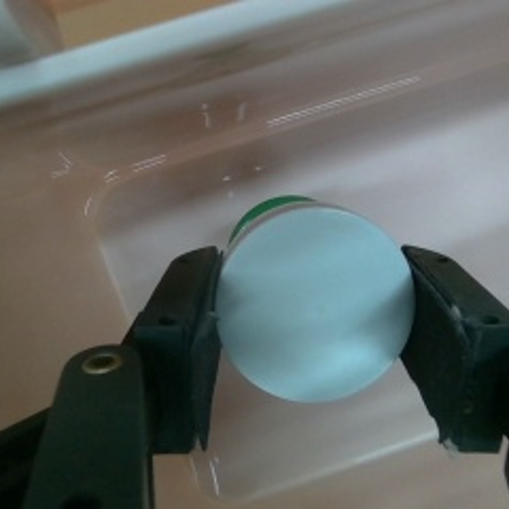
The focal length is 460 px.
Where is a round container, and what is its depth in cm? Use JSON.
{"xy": [314, 304], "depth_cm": 9.3}
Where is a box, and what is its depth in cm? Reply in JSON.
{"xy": [503, 179], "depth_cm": 18.2}
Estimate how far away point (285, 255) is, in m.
0.092
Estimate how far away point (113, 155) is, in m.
0.164
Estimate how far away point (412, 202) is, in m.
0.180
